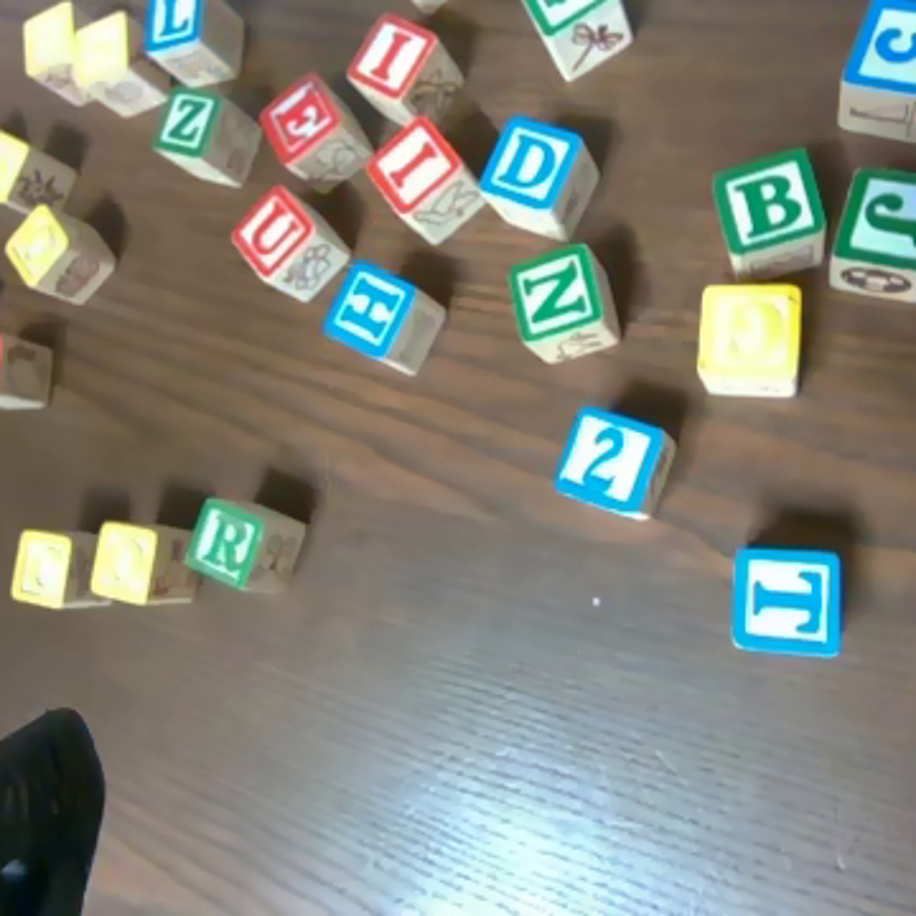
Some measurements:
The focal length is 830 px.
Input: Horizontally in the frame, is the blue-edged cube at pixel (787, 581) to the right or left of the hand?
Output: Right
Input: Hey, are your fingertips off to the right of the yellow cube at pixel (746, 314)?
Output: No
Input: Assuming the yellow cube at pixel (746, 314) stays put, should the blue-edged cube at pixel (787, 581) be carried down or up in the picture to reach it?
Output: Up
